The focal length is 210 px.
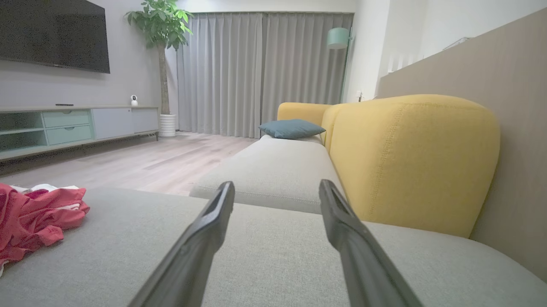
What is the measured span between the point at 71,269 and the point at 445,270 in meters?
0.570

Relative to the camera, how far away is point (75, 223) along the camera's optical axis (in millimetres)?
373

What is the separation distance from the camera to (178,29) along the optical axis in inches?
116.44

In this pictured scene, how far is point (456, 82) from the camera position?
733mm

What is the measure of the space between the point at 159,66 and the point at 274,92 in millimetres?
1847

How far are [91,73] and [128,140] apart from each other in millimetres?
918

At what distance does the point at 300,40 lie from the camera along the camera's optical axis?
3.406 meters

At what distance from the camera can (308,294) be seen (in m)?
0.269

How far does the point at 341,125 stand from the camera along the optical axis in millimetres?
1251

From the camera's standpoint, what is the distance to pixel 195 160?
7.181ft

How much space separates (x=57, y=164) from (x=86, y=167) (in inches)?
11.45

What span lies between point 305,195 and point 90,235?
1.763 ft

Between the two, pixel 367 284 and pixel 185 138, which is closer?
pixel 367 284

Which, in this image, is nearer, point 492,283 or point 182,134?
point 492,283

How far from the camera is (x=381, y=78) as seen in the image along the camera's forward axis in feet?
5.324

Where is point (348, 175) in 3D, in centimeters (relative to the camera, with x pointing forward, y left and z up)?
(82.9, -29.5, -2.1)

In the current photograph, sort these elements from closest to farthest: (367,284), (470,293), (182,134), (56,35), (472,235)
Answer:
(367,284) < (470,293) < (472,235) < (56,35) < (182,134)

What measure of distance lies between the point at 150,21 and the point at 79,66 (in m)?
1.232

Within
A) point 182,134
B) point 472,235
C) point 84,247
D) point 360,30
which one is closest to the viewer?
point 84,247

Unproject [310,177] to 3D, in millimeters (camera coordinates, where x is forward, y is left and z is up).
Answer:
(799, -141, -25)

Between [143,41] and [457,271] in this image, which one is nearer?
[457,271]

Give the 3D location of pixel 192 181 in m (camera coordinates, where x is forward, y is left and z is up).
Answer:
(1.647, 0.632, -0.088)

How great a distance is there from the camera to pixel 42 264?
0.288 meters
